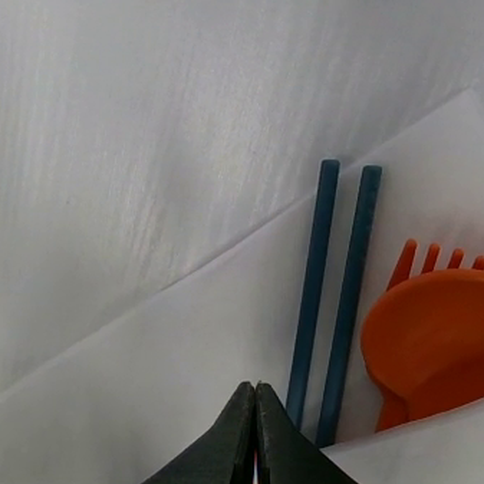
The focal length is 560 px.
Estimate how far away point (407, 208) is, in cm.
13.2
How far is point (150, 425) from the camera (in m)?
0.186
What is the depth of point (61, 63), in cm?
14.4
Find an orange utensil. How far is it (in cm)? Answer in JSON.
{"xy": [453, 335], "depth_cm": 12.4}
